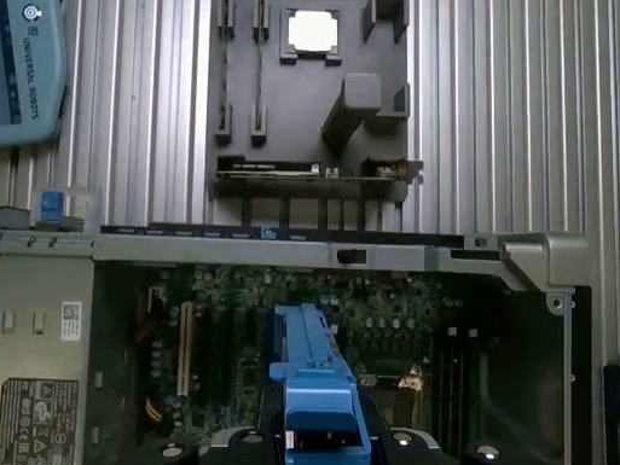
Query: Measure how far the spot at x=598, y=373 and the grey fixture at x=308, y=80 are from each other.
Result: 429 millimetres
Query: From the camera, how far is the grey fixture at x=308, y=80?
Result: 486 millimetres
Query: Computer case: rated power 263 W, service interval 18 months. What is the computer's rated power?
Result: 263 W
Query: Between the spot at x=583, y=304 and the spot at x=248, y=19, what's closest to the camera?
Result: the spot at x=583, y=304
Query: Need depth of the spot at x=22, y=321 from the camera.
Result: 303 millimetres
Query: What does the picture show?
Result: A blue gripper tool is held over an open computer case with a green circuit board inside, next to a dark fixture holding computer parts on a ribbed metal surface.
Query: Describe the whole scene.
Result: An open metal computer case with a green motherboard fills the lower part of the view, with a blue gripper tool reaching over it. Above it, a dark grey fixture on a ribbed metal table holds a processor chip and an expansion card. Part of a teal device marked Universal Robots is visible at the top left.
